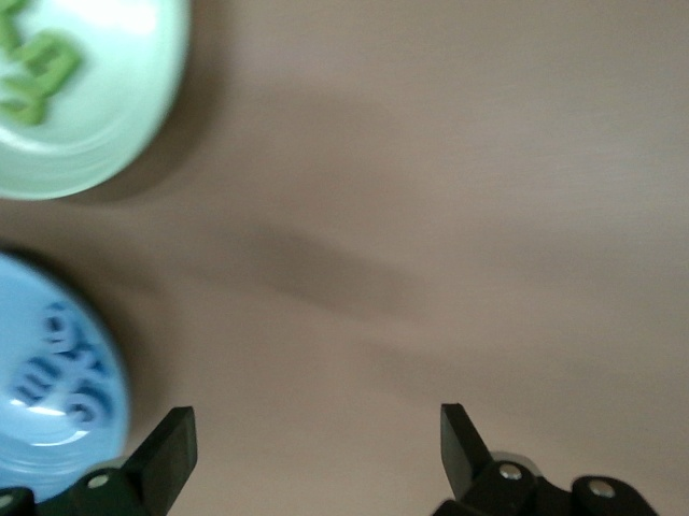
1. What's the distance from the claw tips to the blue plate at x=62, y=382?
20.5 centimetres.
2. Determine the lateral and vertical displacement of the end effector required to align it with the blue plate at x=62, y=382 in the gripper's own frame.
Left by 17.4 centimetres, down by 3.3 centimetres.
